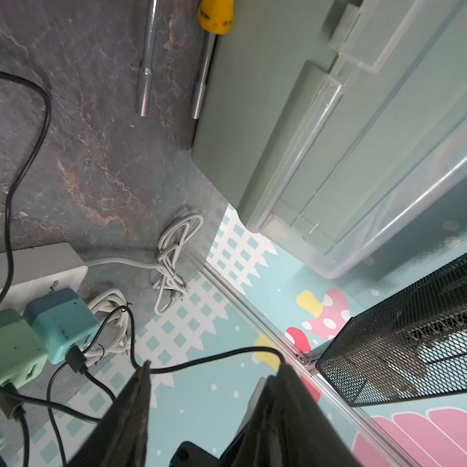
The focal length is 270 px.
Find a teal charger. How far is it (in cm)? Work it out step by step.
Location: (62, 320)
Edge pixels: (47, 295), (75, 344)
Size in pixels = sqrt((75 - 47)^2 + (344 - 295)^2) = 56 px
Physical size: about 4.7 cm
Distance from the camera = focal length * physical size / size in pixels = 270 * 4.7 / 56 = 22.7 cm
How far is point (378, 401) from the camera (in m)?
0.420
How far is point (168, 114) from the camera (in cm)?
25.4
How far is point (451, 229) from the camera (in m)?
0.402
